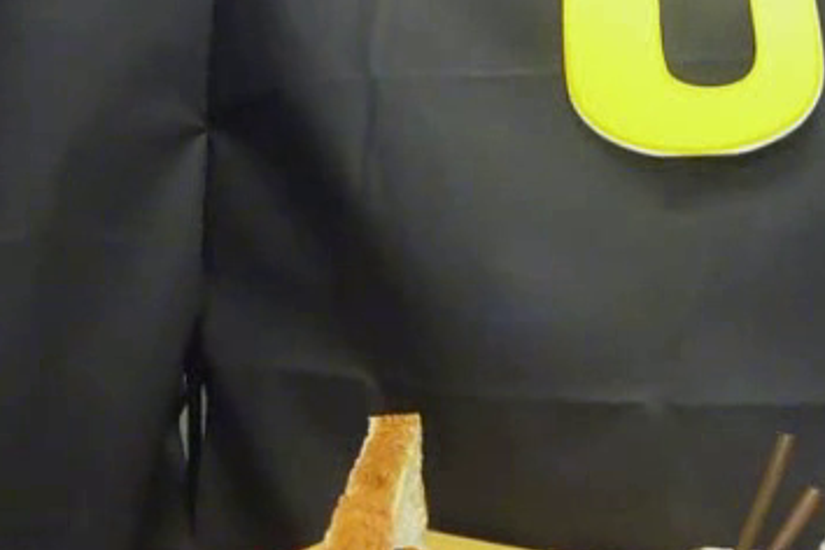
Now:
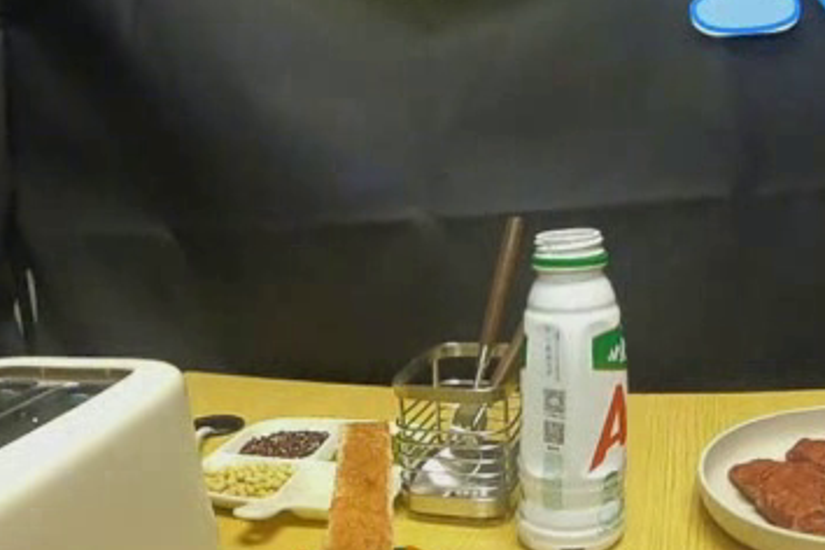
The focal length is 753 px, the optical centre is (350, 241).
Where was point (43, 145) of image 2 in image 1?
[243, 268]
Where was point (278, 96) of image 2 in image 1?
[517, 254]
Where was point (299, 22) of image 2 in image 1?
[539, 178]
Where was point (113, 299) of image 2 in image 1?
[304, 441]
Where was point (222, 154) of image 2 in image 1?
[448, 308]
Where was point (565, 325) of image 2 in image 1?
out of view
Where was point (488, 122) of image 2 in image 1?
[732, 304]
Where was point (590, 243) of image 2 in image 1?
out of view
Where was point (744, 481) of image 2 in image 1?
out of view
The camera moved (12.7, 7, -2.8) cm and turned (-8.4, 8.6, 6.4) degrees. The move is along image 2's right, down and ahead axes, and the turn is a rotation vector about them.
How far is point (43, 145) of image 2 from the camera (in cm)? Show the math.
In image 1: (243, 268)
Lens distortion: too large to triangulate
Estimated depth ~ 89.8 cm
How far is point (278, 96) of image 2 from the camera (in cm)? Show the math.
In image 1: (517, 254)
Lens distortion: too large to triangulate
Estimated depth ~ 79.2 cm
